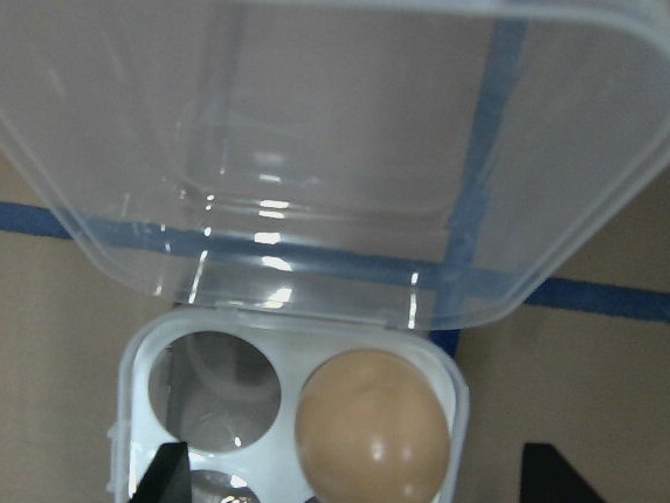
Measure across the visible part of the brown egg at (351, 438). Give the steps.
Real size: about 3.9 cm
Edge pixels: (296, 438), (448, 438)
Size in pixels = 448 - 296 = 152 px
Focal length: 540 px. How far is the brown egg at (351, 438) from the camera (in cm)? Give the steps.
Depth = focal length * real size / size in pixels = 540 * 3.9 / 152 = 13.9 cm
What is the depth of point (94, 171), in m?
0.19
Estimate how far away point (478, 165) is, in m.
0.18
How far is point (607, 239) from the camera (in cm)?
18.4
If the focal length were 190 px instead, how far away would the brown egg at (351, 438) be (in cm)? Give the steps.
Depth = focal length * real size / size in pixels = 190 * 3.9 / 152 = 4.9 cm
